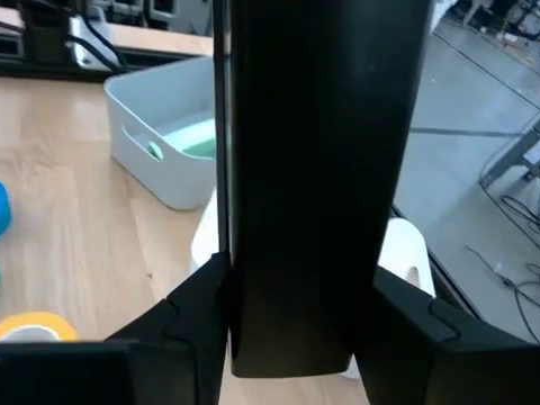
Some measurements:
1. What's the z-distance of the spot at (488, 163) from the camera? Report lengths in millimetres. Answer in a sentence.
The camera is separated from the spot at (488, 163) by 2863 mm.
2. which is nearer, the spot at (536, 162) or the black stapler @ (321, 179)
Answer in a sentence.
Between the black stapler @ (321, 179) and the spot at (536, 162), the nearer to the camera turns out to be the black stapler @ (321, 179).
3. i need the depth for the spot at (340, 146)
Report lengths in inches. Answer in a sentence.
From the viewpoint of this photo, the spot at (340, 146) is 2.6 in away.
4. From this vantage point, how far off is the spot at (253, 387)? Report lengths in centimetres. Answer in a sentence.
From the viewpoint of this photo, the spot at (253, 387) is 27.8 cm away.
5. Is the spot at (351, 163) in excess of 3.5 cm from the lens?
Yes.
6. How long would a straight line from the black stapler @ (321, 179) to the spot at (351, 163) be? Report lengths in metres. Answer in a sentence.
The 3D distance between the black stapler @ (321, 179) and the spot at (351, 163) comes to 0.006 m.
